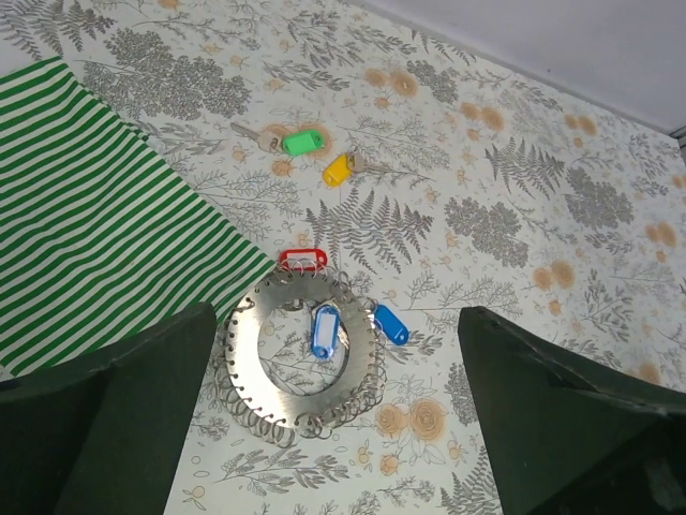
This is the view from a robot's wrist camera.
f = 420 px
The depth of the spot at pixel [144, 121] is 15 in.
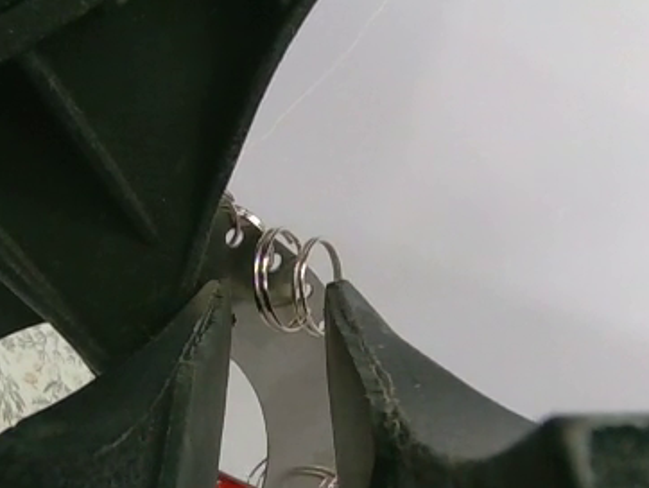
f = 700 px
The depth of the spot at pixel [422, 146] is 28 in.
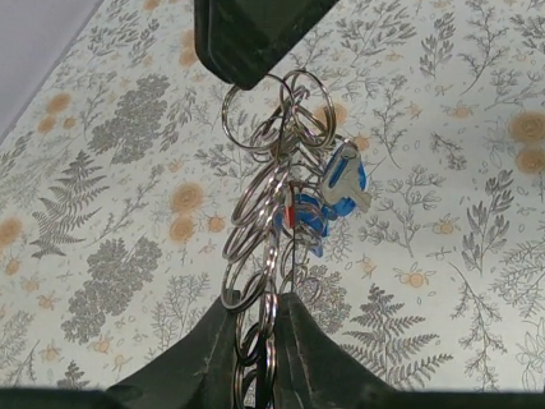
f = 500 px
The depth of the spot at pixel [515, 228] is 17 in.
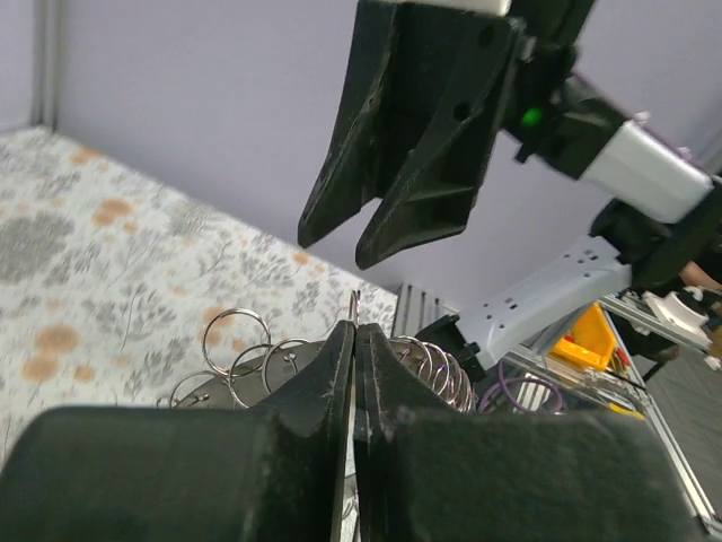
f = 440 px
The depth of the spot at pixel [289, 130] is 29 in.
